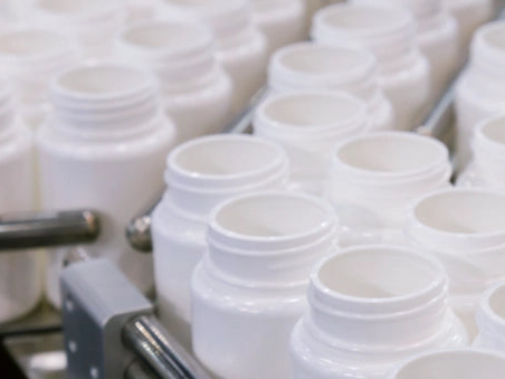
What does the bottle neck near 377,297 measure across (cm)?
4.2
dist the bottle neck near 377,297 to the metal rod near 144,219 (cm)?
13.2
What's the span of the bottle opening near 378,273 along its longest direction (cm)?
3.9
